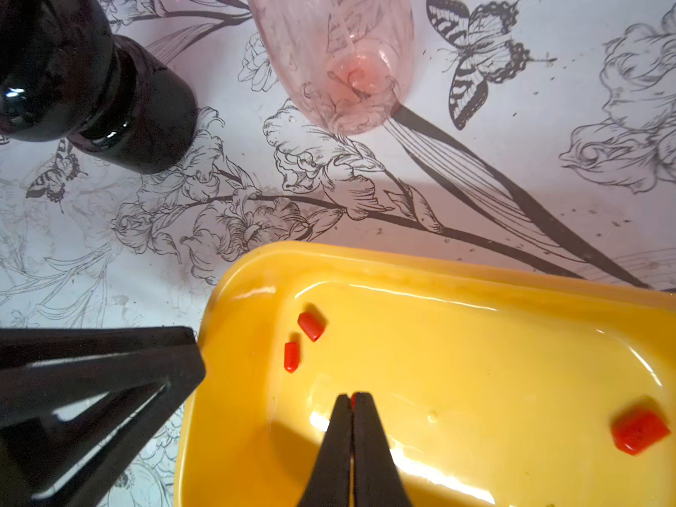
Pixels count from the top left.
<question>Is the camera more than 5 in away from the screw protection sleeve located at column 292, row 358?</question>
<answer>Yep.</answer>
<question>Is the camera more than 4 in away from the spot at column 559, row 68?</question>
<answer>Yep.</answer>
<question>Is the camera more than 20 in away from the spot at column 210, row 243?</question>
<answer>Nope.</answer>
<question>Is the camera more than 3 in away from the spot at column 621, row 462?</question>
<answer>Yep.</answer>
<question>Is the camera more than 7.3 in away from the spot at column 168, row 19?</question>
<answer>Yep.</answer>
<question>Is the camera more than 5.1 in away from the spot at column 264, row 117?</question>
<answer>Yep.</answer>
